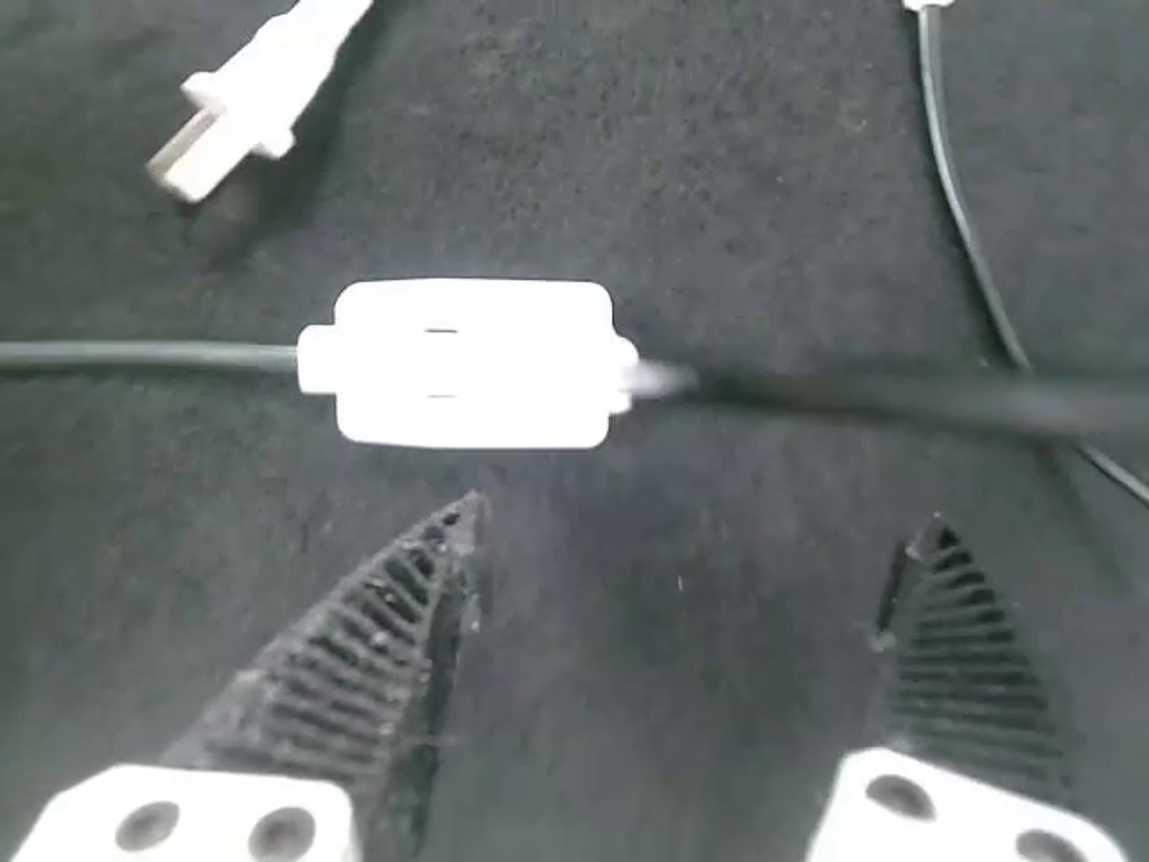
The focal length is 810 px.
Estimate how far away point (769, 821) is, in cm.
18.4
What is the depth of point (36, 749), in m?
0.16
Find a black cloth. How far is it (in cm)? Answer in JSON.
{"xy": [719, 180], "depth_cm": 16.6}
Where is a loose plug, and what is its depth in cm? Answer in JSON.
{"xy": [252, 90], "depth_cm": 13.9}
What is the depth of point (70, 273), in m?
0.15
